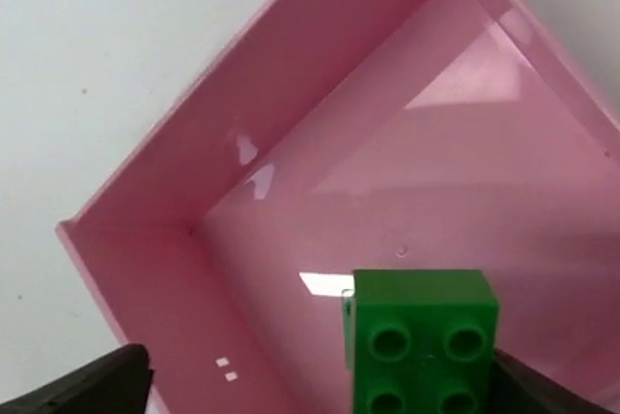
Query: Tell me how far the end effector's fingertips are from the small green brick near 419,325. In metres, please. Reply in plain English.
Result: The Euclidean distance from the gripper fingertips to the small green brick near 419,325 is 0.03 m.
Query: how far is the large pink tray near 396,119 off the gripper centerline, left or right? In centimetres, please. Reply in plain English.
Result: The sideways correction needed to align the end effector with the large pink tray near 396,119 is 3 cm to the right.
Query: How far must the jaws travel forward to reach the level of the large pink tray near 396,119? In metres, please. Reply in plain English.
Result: The large pink tray near 396,119 lies ahead of the gripper tips, along the gripper axis, by 0.12 m.
